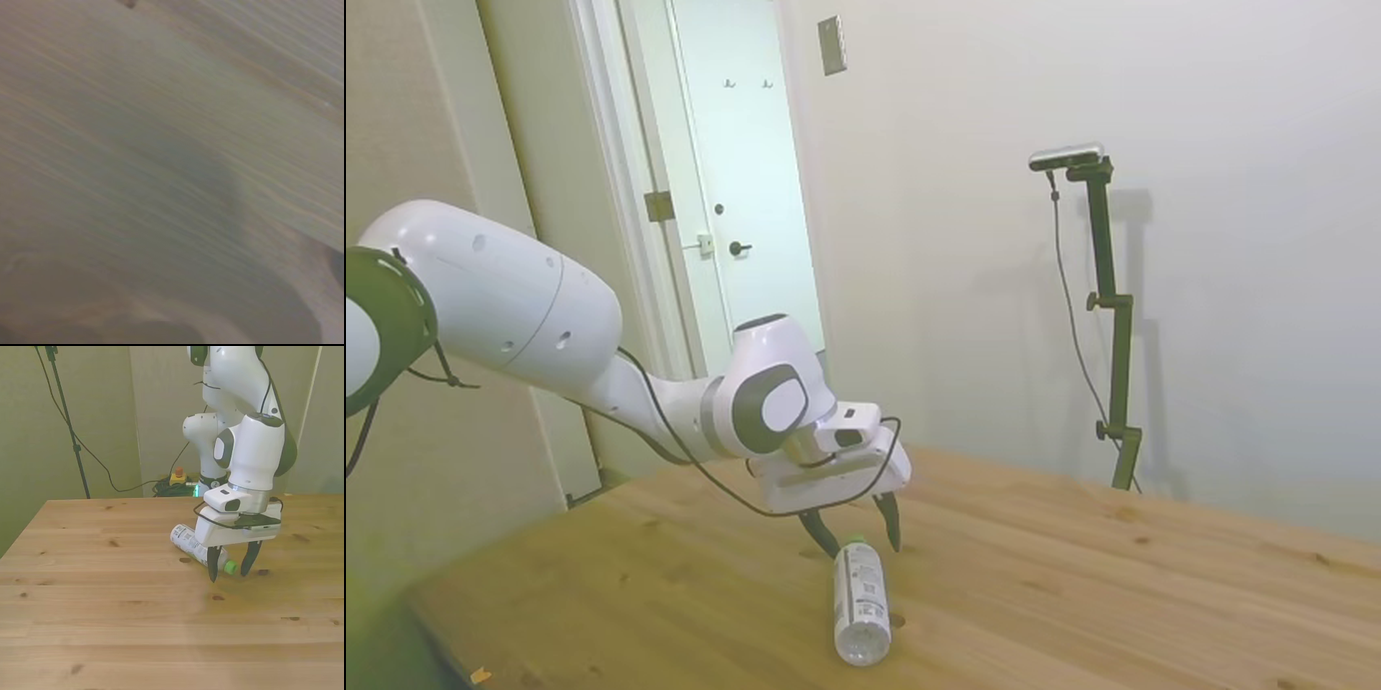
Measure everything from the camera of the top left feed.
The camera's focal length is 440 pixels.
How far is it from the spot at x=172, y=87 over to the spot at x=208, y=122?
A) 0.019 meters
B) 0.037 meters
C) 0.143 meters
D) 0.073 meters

A) 0.019 meters

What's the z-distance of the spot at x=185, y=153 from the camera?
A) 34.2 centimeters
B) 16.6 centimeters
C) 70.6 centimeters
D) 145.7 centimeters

B) 16.6 centimeters

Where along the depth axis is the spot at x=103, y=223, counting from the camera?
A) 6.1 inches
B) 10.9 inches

A) 6.1 inches

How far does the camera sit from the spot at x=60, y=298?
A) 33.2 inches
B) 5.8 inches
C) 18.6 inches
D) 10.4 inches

B) 5.8 inches

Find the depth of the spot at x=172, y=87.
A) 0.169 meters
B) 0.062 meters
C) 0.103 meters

A) 0.169 meters

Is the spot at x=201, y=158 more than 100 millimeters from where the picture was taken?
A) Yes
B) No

A) Yes

